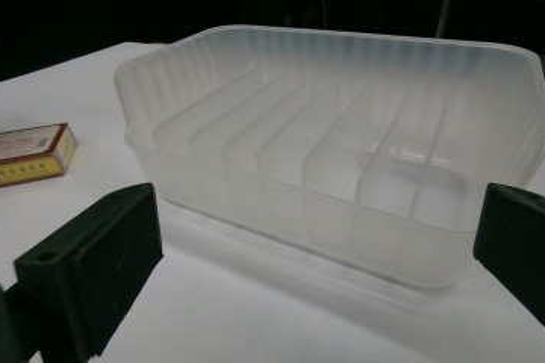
1. Let me know the depth of the translucent bin near (333, 138). Measure in centimetres.
About 19.7 cm from the camera.
2. Does the translucent bin near (333, 138) stretch wider than 40 cm? Answer yes or no.
No
